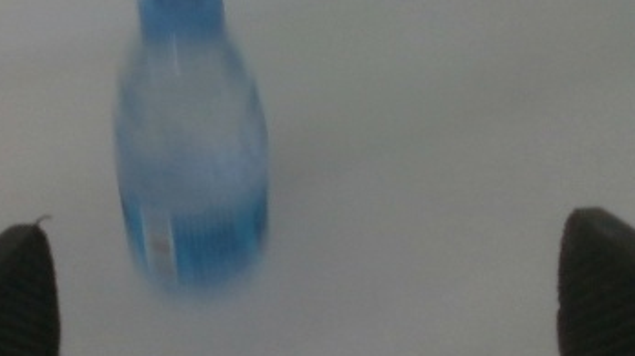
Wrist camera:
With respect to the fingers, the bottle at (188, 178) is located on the left.
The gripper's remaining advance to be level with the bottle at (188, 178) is 19.1 centimetres.
